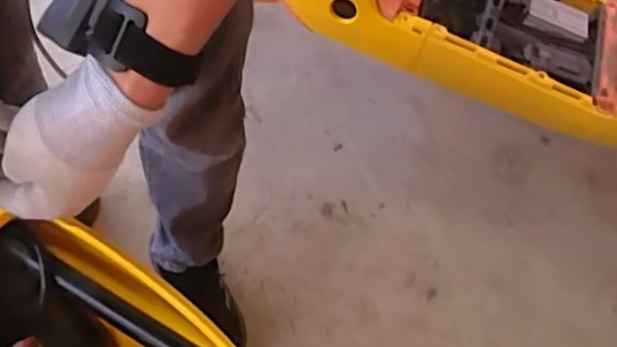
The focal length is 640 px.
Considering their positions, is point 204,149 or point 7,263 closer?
point 7,263

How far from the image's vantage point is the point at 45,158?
35.0 cm

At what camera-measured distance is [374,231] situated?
1100 mm

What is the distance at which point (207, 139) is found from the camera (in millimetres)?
621

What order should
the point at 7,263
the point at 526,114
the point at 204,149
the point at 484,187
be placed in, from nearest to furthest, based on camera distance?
1. the point at 7,263
2. the point at 204,149
3. the point at 526,114
4. the point at 484,187

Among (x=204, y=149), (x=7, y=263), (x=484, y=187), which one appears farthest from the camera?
(x=484, y=187)

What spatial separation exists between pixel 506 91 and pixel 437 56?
0.11m

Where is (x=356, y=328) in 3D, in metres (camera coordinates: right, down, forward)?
(0.073, 0.243, 1.036)

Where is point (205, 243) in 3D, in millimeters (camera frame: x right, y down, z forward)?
(-146, 95, 892)

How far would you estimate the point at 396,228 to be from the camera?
1.11m

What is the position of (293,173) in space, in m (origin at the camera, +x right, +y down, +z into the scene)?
(-0.029, -0.003, 1.152)

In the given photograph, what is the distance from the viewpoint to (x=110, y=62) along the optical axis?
0.33 meters

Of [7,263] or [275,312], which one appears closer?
[7,263]

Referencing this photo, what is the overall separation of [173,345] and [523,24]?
82.8 centimetres

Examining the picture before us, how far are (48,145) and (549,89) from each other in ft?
2.51

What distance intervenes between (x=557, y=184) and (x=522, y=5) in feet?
1.12

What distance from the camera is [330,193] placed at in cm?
113.2

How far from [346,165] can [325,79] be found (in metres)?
0.21

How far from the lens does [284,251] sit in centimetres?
108.4

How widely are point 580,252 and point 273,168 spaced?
0.54 meters

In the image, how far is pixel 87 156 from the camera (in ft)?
1.16

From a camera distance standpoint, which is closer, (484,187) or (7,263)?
(7,263)

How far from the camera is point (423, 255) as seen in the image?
107.6 cm
